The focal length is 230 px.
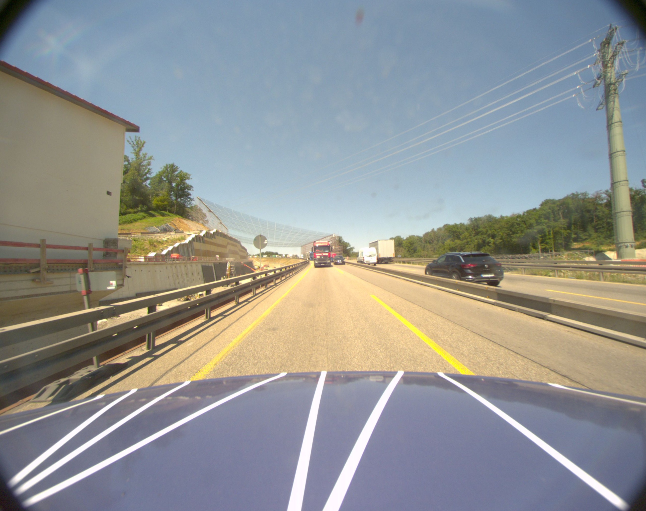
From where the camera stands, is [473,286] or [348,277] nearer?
[473,286]

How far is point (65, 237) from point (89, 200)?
1.94 meters

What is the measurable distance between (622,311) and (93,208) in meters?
18.7

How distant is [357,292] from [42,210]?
487 inches

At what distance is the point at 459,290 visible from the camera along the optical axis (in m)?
8.12

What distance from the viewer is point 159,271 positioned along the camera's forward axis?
47.5 metres

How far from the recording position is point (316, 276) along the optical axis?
19.0 metres

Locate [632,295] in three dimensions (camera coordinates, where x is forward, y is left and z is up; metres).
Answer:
(7.53, -10.22, -1.23)

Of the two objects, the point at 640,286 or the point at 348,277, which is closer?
the point at 640,286

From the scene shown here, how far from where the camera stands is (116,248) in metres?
10.6

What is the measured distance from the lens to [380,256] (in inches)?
1356

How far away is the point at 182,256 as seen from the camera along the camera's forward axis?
191 feet

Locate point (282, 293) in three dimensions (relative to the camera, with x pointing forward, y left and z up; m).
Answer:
(10.66, 1.97, -1.68)

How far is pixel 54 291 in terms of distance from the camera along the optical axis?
812 centimetres

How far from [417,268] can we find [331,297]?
17254mm

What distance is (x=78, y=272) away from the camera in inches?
352

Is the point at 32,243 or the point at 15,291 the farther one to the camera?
the point at 32,243

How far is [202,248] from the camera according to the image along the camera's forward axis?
78510mm

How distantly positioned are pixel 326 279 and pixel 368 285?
464 centimetres

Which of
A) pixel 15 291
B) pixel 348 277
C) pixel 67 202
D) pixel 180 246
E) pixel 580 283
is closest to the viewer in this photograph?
pixel 15 291

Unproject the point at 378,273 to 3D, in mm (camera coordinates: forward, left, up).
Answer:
(19717, -4694, -1327)

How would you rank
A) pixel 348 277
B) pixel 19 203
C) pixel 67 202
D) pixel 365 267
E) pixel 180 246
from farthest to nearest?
1. pixel 180 246
2. pixel 365 267
3. pixel 348 277
4. pixel 67 202
5. pixel 19 203

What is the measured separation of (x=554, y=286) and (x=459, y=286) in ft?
17.9
